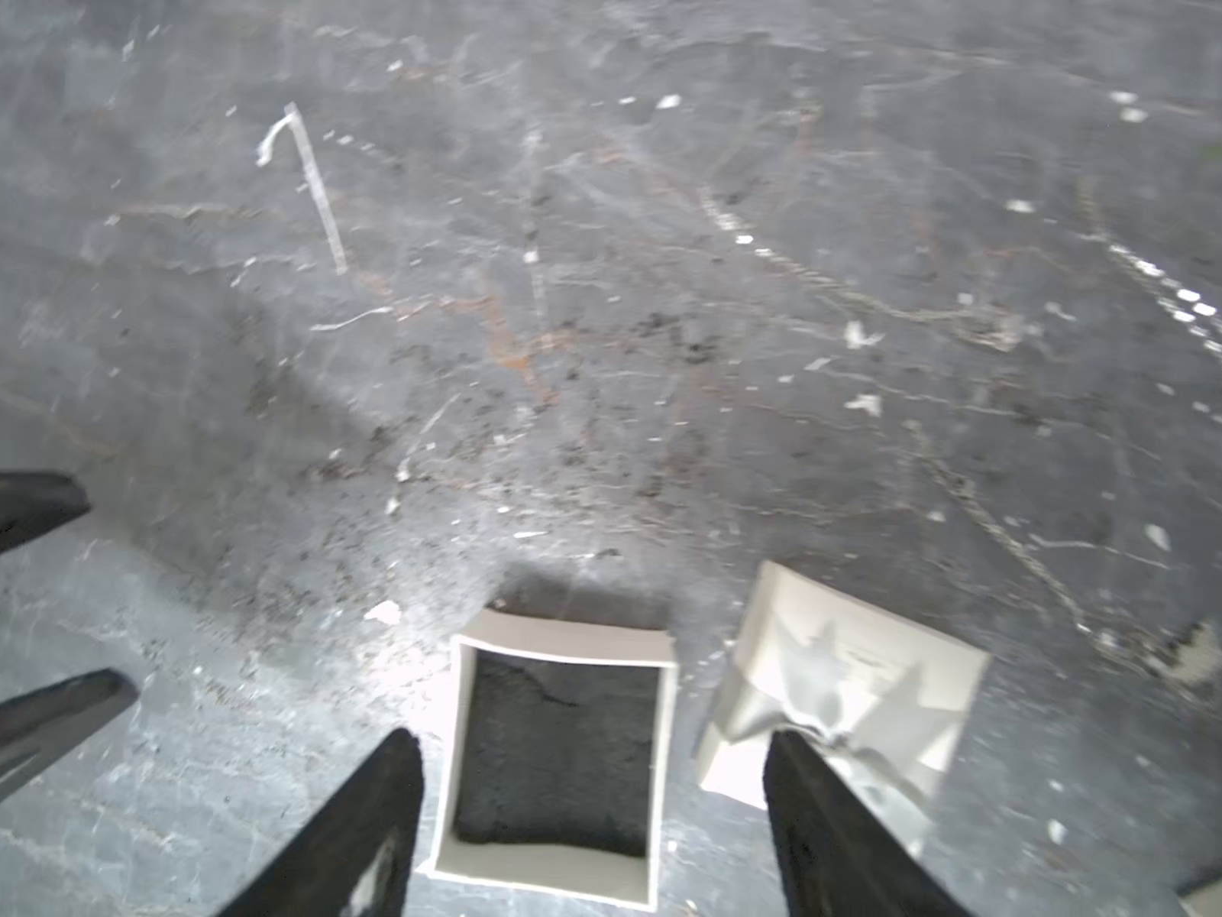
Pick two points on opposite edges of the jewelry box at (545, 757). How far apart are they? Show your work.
Actual size ~ 8.1 cm
Edges: (448, 746), (665, 771)
Apparent size = sqrt((665 - 448)**2 + (771 - 746)**2) = 218 px
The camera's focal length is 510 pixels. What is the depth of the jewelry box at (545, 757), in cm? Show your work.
Distance = focal length * actual size / apparent size = 510 * 8.1 / 218 = 18.9 cm
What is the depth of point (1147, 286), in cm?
19.0
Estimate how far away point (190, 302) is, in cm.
20.6
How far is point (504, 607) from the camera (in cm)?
19.6
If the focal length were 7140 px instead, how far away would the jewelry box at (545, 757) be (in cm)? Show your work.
Distance = focal length * actual size / apparent size = 7140 * 8.1 / 218 = 265.3 cm
